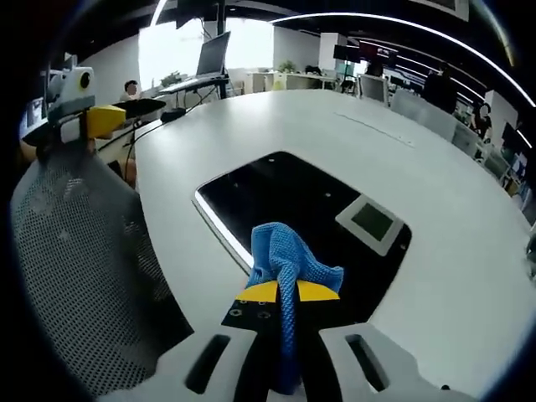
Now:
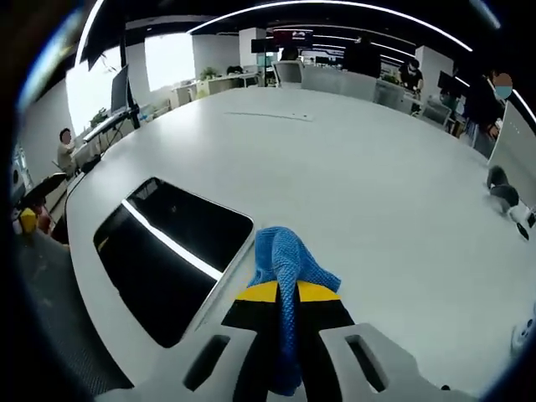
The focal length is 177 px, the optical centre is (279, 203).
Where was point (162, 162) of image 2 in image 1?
[283, 136]
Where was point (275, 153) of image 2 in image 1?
[397, 168]
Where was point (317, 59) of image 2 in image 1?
[392, 78]
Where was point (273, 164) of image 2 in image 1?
[399, 177]
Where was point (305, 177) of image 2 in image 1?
[424, 198]
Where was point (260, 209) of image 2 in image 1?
[402, 213]
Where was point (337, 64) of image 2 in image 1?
[411, 88]
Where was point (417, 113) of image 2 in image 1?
[479, 161]
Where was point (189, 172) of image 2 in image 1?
[324, 157]
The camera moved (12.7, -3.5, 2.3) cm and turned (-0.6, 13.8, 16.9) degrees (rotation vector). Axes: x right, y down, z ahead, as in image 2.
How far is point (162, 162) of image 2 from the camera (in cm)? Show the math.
Same point in image 1: (283, 136)
Lens distortion: too large to triangulate
Depth ≈ 29.1 cm
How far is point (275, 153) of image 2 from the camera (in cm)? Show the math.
Same point in image 1: (397, 168)
Lens distortion: too large to triangulate
Depth ≈ 28.7 cm
